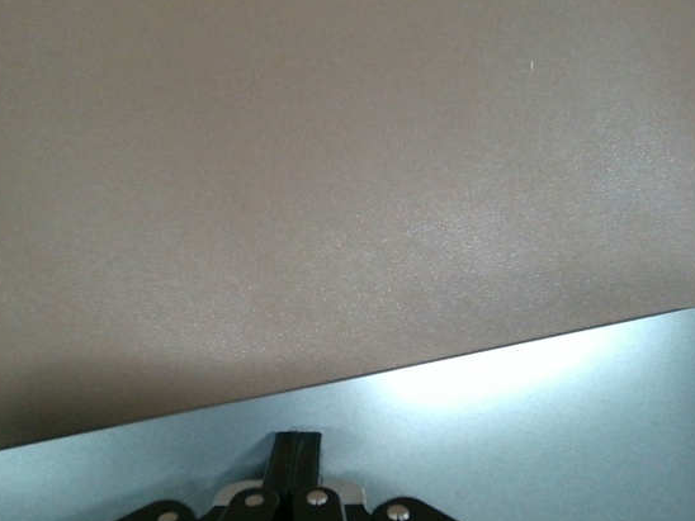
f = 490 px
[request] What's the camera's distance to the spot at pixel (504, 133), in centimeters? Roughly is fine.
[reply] 20
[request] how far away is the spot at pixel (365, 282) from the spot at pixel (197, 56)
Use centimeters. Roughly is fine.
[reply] 11
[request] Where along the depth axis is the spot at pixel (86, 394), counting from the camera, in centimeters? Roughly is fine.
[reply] 16
